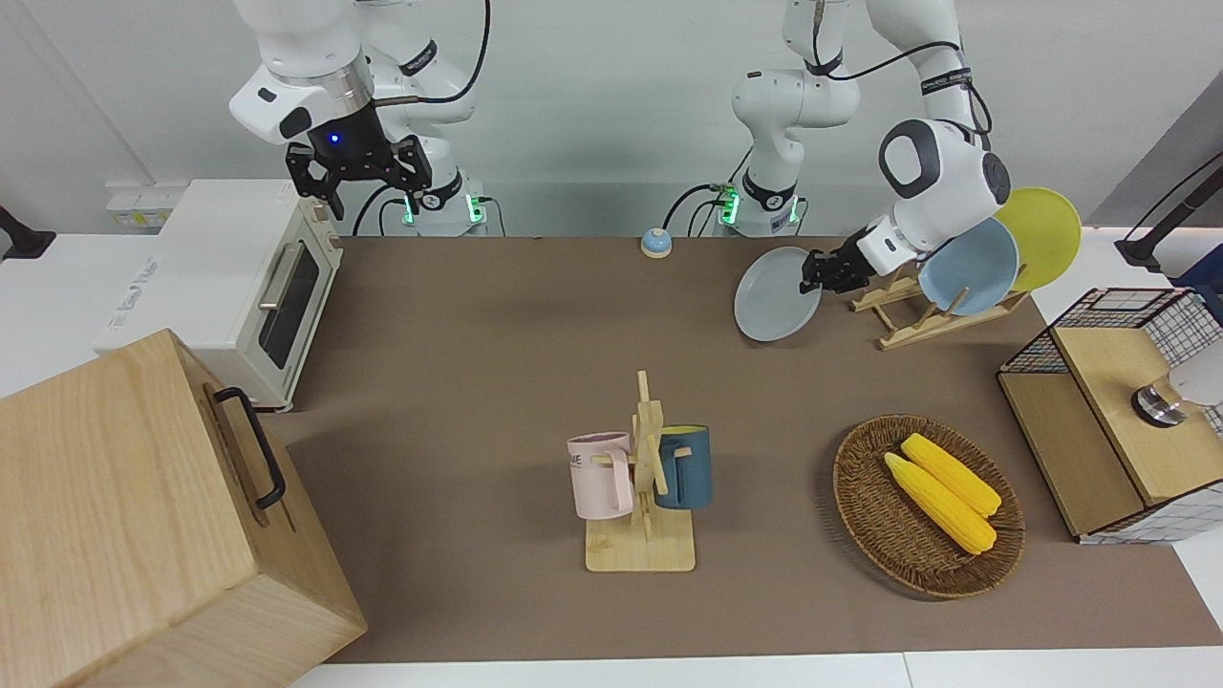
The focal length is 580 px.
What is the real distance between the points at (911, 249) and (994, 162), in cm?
15.0
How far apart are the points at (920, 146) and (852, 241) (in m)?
0.172
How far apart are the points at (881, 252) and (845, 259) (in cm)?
10.0
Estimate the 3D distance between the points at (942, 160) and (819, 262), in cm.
23.0
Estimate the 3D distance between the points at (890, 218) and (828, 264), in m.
0.126
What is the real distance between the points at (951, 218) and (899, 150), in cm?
12.1
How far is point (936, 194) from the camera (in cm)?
80.8
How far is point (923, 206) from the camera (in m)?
0.824
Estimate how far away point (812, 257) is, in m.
0.970
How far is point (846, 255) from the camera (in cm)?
94.2
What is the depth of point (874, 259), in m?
0.857
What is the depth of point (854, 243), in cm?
93.0
